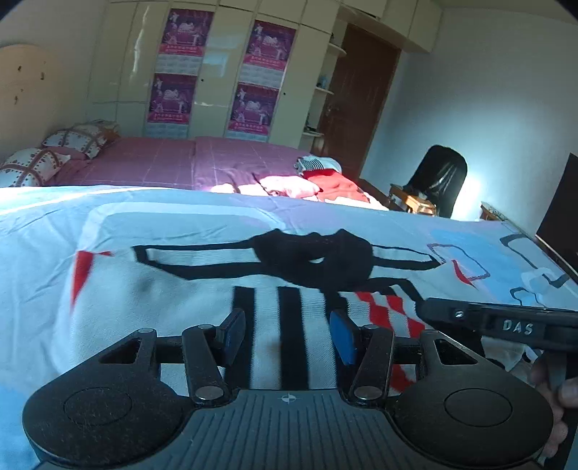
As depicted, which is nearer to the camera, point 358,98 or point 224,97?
point 224,97

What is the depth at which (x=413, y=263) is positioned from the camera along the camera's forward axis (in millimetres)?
351

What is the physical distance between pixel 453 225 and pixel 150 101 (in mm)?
2400

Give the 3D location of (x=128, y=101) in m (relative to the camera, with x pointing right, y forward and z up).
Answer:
(-1.391, 1.790, 1.294)

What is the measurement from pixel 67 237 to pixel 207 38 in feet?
7.73

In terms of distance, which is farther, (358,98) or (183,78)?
(358,98)

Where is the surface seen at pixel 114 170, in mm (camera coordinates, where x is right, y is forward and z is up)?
(-835, 1063, 383)

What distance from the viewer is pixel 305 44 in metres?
1.97

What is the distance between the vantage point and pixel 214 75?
6.331 ft

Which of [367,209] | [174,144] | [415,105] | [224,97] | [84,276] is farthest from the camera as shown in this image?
[415,105]

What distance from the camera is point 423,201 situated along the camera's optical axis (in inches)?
93.24

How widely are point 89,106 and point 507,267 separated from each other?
2856 mm

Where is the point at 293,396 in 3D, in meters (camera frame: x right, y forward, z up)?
(0.001, 0.063, -0.037)

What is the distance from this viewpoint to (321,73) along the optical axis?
8.387 ft

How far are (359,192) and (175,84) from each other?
183.5cm

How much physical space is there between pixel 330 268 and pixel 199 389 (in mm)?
234

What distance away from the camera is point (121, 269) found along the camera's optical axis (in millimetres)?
182

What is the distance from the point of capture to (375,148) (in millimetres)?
3382

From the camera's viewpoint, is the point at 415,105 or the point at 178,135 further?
the point at 415,105

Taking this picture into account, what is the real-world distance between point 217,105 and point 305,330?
2.44m

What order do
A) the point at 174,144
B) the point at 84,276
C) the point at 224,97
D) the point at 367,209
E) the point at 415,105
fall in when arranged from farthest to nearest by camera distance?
1. the point at 415,105
2. the point at 224,97
3. the point at 174,144
4. the point at 367,209
5. the point at 84,276

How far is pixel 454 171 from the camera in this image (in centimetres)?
221.8

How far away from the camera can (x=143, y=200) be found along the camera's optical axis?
314mm
